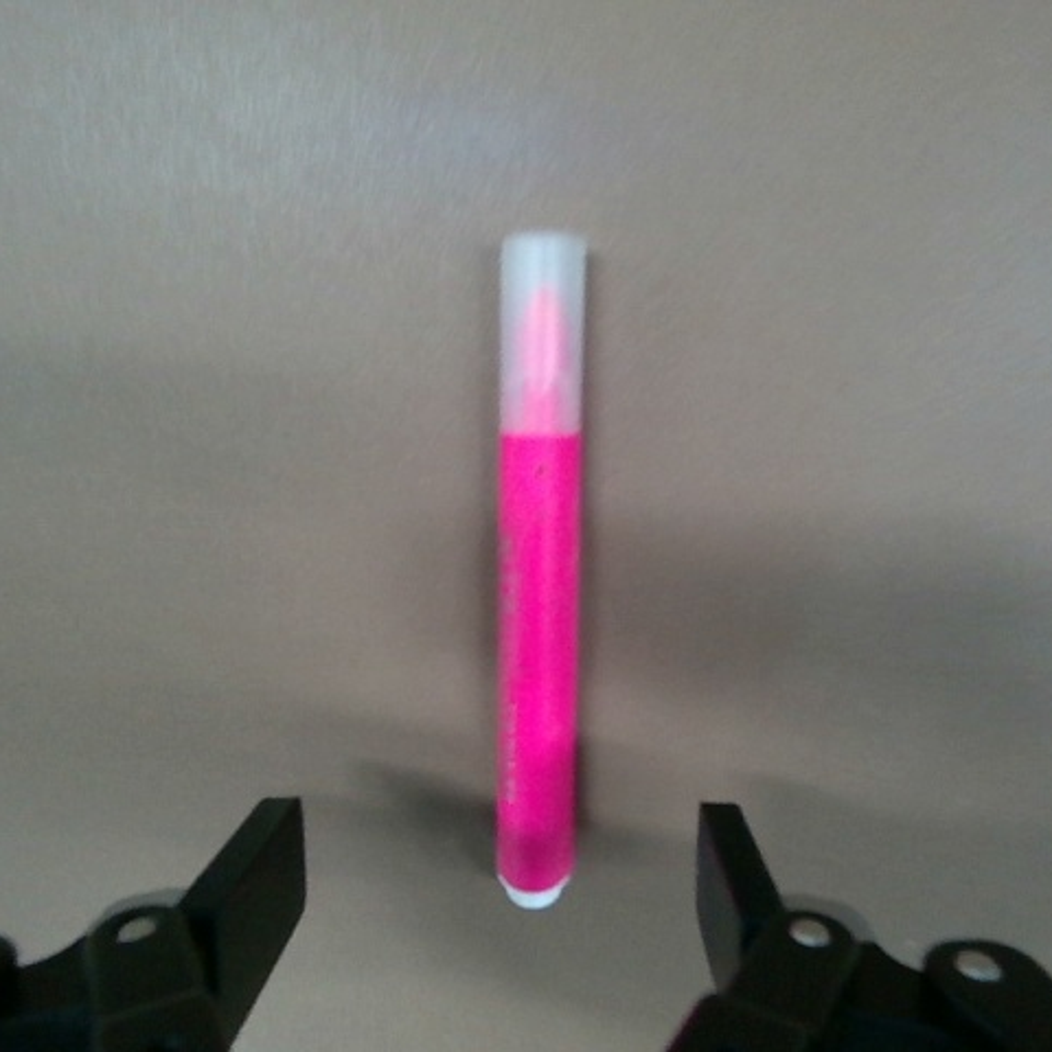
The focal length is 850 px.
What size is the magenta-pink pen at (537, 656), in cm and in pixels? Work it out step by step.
Actual size ~ 13.0 cm
Edge pixels: (533, 908), (544, 233)
Apparent size = sqrt((544 - 533)**2 + (908 - 233)**2) = 675 px
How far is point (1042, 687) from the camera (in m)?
0.168
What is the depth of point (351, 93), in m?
0.154
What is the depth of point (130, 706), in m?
0.179
